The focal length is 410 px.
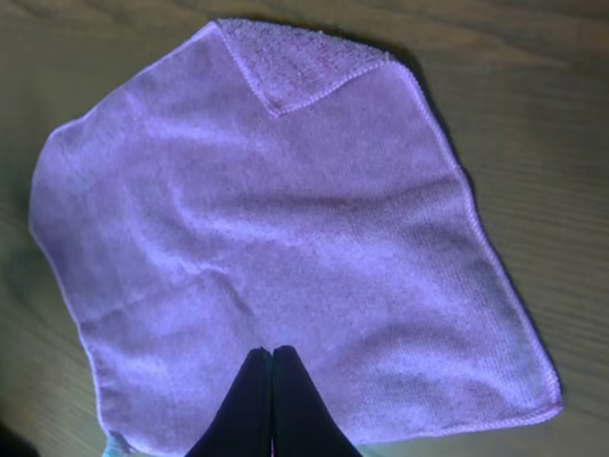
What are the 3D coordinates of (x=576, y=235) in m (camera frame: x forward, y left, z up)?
(0.217, -0.135, -0.003)

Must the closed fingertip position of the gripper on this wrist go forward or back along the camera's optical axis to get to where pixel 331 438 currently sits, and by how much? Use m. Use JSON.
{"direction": "back", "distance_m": 0.035}

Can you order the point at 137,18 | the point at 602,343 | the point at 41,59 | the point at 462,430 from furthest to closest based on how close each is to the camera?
the point at 41,59 → the point at 137,18 → the point at 462,430 → the point at 602,343

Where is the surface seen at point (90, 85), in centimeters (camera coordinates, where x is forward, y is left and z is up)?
(29.4, 16.1, 10.8)

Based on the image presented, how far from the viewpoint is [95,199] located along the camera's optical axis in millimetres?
301

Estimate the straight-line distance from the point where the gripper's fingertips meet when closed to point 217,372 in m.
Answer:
0.21

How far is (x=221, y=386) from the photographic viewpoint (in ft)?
0.93

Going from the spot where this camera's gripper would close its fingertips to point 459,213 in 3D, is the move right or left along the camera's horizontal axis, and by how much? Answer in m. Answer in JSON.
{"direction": "right", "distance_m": 0.093}

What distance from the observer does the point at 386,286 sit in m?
0.25

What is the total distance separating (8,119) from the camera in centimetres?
32.1

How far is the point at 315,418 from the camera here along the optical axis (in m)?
0.06

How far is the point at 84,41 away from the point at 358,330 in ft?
0.94

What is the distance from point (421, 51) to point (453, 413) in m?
0.20

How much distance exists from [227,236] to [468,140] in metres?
0.15

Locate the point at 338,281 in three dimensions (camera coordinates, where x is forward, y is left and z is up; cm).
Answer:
(25.4, -2.0, -3.2)

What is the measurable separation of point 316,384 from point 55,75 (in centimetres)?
30.0

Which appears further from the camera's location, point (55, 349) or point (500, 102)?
point (55, 349)

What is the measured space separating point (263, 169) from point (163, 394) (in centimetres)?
18.4

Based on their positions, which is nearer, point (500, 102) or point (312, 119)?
point (500, 102)

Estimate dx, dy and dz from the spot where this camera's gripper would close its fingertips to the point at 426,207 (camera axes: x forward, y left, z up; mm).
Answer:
(141, -76, 46)

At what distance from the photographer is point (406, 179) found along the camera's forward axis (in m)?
0.24

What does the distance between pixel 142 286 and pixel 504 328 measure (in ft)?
0.77

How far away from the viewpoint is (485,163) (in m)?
0.23

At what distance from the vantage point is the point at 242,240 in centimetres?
26.9

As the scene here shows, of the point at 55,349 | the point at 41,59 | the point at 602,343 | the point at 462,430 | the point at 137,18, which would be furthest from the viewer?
the point at 55,349

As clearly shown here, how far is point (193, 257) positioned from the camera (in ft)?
0.92
